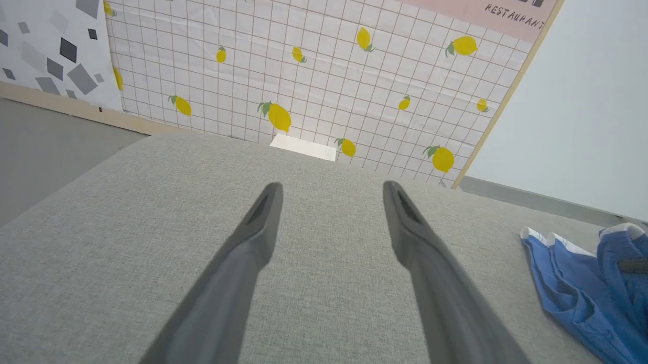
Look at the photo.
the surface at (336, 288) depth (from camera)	218 mm
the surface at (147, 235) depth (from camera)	225 mm
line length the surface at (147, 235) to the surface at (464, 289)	248 mm
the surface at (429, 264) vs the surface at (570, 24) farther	the surface at (570, 24)
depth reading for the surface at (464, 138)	864 mm
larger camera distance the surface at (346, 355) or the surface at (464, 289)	the surface at (346, 355)
